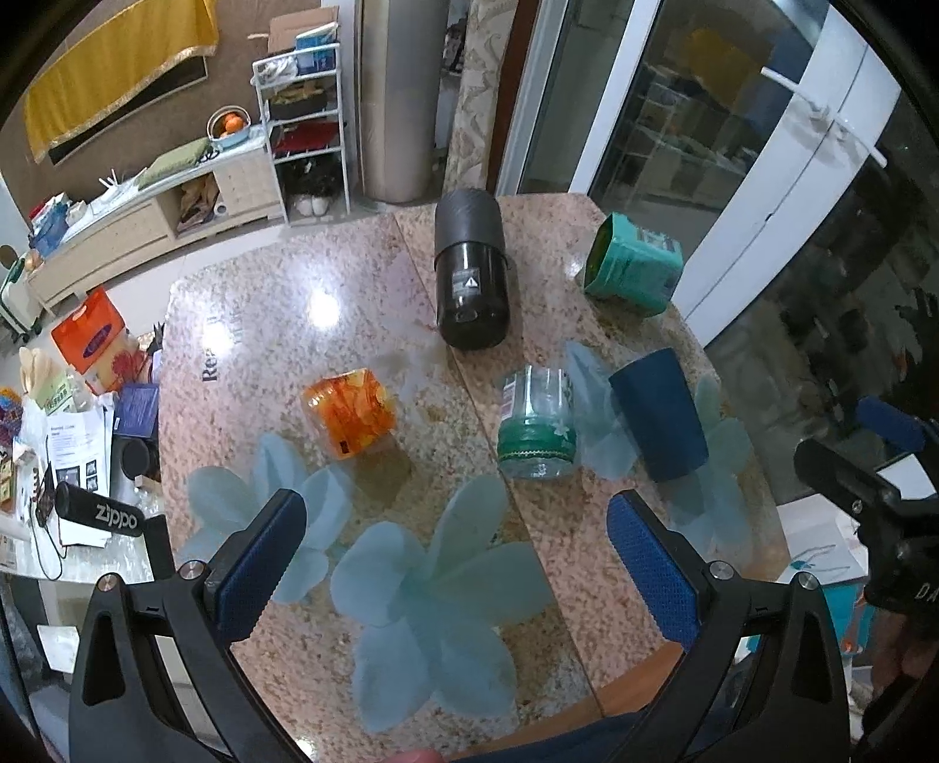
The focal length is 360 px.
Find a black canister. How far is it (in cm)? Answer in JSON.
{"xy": [469, 270], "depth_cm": 31.9}
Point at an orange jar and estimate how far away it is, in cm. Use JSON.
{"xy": [349, 411], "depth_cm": 25.7}
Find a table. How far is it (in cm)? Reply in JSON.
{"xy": [375, 329], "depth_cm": 36.3}
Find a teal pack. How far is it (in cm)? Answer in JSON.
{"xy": [634, 264], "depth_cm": 34.2}
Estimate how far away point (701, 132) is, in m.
1.280
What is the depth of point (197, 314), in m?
0.348
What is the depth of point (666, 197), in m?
1.733
